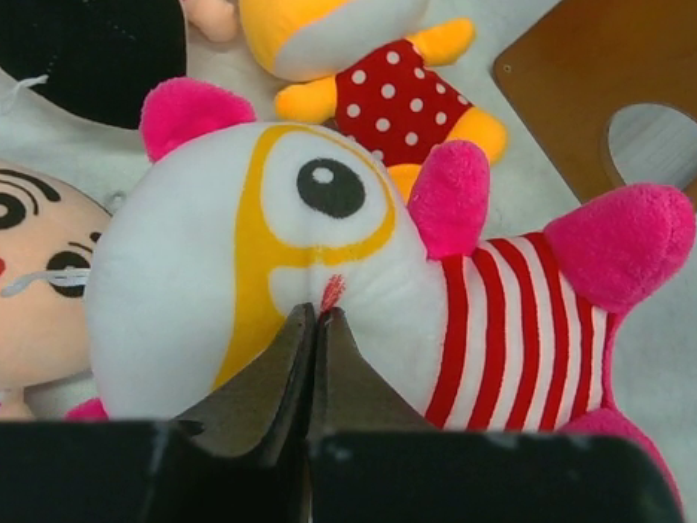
**Which is further off, the surface at (577, 333) or the surface at (423, 54)?**
the surface at (423, 54)

**Does the surface at (566, 55) lie farther from the camera than the surface at (639, 118)? Answer yes or no.**
no

**Determine whether the surface at (592, 131) is positioned at a distance of less than 8in from the camera. Answer yes or no.**
no

**Guess how far the surface at (128, 181) is from the lens.**
14.4in

**From this vantage point, how far off is the surface at (131, 143)?**
14.6in

